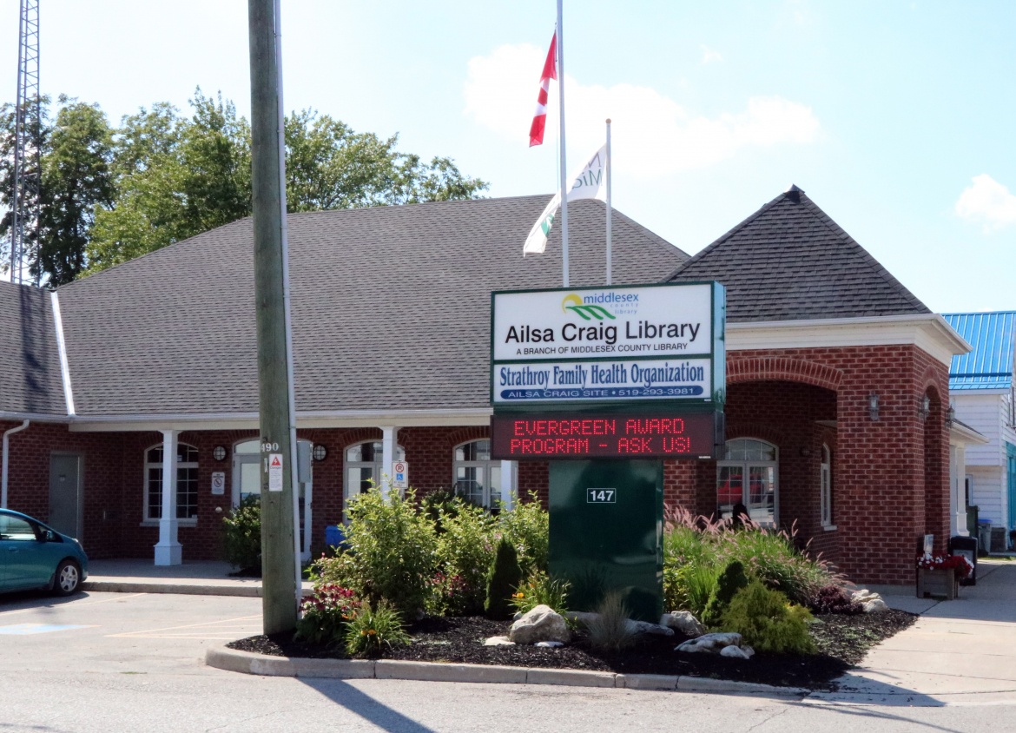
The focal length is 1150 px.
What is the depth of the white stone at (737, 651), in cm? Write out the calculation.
Edge pixels: (721, 649), (753, 653)
Real span ≈ 32.2 cm
Span in the image = √((753 - 721)² + (653 - 649)²) = 32 px
Depth = focal length × real span / span in the image = 1150 × 32.2 / 32 = 1157.2 cm
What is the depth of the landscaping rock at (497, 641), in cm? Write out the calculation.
Edge pixels: (483, 643), (514, 642)
Real span ≈ 32.0 cm
Span in the image = √((514 - 483)² + (643 - 642)²) = 31 px
Depth = focal length × real span / span in the image = 1150 × 32.0 / 31 = 1187.1 cm
